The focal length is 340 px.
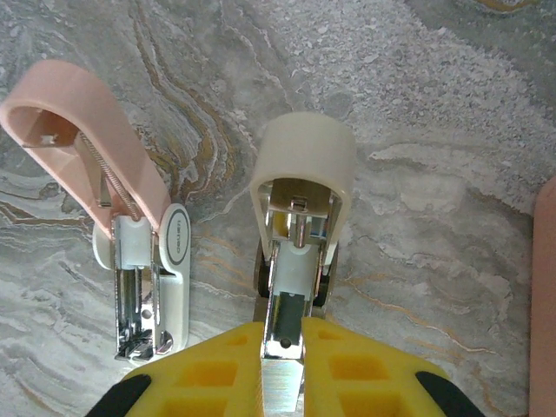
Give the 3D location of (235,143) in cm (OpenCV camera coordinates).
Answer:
(-1.8, -2.7, 14.1)

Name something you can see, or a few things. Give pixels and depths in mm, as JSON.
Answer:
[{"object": "desk", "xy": [434, 217], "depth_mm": 133}]

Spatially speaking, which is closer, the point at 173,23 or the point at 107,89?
the point at 107,89

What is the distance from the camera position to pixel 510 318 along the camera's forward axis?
0.423 feet

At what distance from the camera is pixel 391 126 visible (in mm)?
135

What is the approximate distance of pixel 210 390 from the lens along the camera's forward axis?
59mm

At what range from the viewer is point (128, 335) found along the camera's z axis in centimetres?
12.7

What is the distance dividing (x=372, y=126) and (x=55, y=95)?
0.350 ft

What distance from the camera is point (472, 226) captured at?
5.16 inches

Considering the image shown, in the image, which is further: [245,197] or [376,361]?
[245,197]

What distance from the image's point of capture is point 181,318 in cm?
13.3

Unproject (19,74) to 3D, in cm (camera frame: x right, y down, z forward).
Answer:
(-11.6, -6.0, 15.1)

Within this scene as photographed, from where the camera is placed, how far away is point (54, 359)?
0.146m

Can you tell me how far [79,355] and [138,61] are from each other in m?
0.130

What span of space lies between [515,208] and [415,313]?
56mm

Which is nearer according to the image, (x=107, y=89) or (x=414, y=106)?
(x=107, y=89)

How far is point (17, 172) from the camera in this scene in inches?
5.89

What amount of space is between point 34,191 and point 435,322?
0.178m
